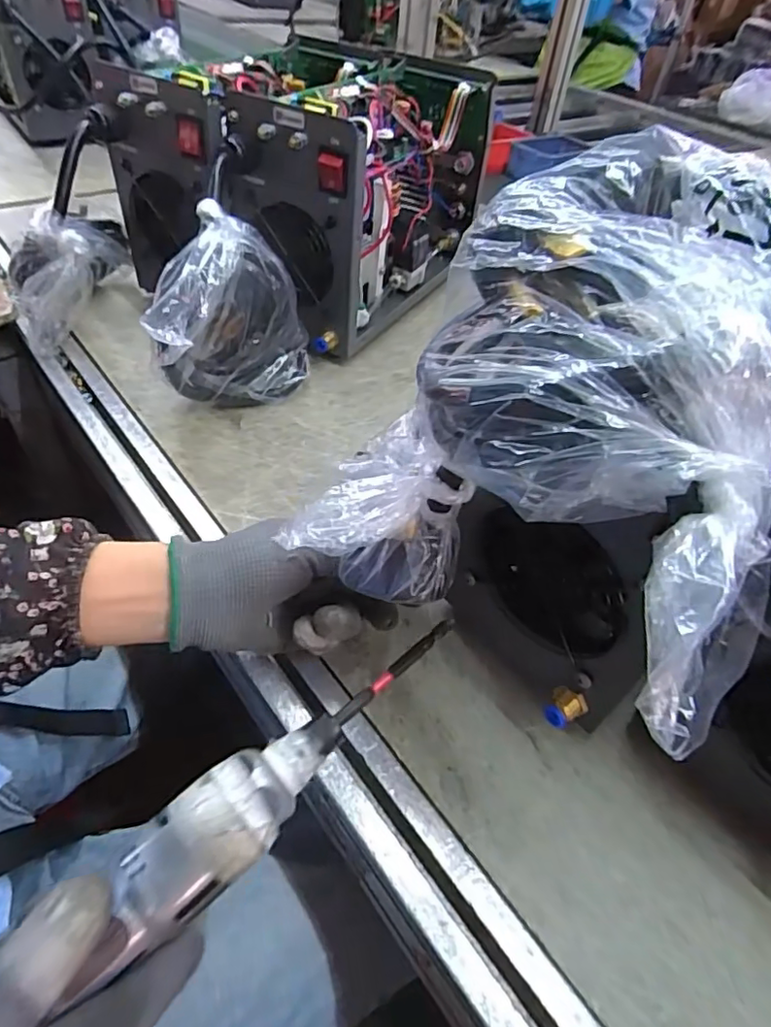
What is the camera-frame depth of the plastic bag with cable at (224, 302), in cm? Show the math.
Edges: (213, 199), (215, 405)
Physical size across the view ≈ 16.7 cm
Size in pixels = √((215 - 213)² + (405 - 199)²) = 206 px
Focal length ≈ 570 px
Distance from the camera = focal length · physical size / size in pixels = 570 · 16.7 / 206 = 46.2 cm
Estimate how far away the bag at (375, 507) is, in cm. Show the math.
Edges: (419, 409), (291, 550)
Physical size across the view ≈ 8.4 cm
Size in pixels = √((419 - 291)² + (550 - 409)²) = 190 px
Distance from the camera = focal length · physical size / size in pixels = 570 · 8.4 / 190 = 25.2 cm
